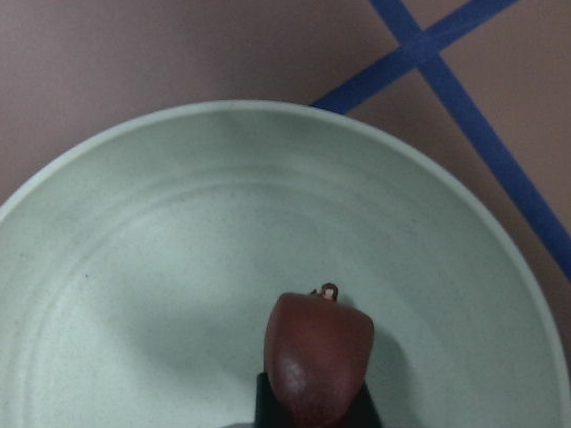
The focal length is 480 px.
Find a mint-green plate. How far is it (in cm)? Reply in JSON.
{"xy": [103, 311], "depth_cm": 16.9}
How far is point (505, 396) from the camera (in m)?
0.157
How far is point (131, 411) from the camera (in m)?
0.167
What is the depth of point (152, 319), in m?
0.169
